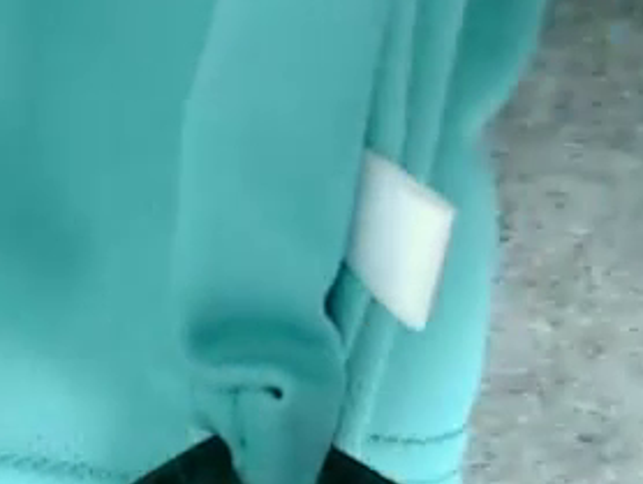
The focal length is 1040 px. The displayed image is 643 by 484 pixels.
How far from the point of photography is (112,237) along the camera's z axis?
0.144 metres

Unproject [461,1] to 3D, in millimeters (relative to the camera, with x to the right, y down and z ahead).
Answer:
(18, -30, 134)

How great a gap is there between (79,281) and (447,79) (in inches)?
2.26

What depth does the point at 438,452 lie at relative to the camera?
15.5 cm

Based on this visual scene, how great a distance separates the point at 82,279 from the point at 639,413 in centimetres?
9.4

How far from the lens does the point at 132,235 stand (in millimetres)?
144

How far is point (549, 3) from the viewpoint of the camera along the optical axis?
0.148 metres

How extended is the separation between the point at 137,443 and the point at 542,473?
0.227 ft

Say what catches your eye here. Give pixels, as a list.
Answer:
- white tag [401,244]

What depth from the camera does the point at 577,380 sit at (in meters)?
0.170

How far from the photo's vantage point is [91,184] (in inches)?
5.57

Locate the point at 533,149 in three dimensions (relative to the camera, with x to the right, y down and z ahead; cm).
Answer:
(3.1, -1.4, 15.5)

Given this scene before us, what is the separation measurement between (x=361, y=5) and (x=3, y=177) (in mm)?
53

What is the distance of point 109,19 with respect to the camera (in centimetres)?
13.5

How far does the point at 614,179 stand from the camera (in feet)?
0.520
